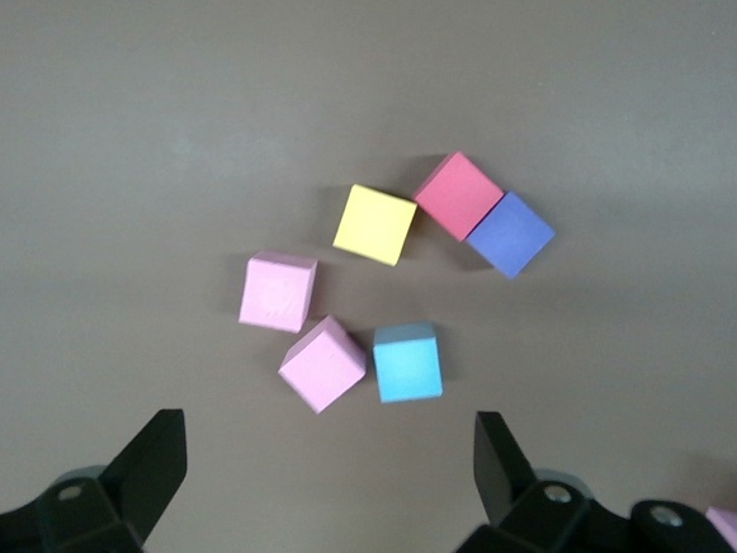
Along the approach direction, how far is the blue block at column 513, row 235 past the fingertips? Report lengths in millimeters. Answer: ~304 millimeters
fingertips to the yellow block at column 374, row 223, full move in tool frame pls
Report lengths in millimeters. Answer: right by 23 millimeters / up by 64 millimeters / forward by 306 millimeters
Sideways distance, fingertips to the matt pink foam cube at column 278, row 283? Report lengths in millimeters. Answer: left by 69 millimeters
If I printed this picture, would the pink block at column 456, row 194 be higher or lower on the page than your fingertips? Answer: higher
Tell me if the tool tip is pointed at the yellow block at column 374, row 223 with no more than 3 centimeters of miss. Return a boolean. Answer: false
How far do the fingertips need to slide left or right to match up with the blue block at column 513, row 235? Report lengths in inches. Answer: right by 6 inches
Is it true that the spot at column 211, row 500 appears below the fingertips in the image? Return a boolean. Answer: true
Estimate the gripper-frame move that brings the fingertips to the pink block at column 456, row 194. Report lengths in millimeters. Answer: right by 98 millimeters / up by 91 millimeters / forward by 302 millimeters
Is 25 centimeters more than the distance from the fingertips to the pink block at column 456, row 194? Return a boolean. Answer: false
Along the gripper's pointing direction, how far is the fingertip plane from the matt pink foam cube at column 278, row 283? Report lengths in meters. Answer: ~0.31 meters
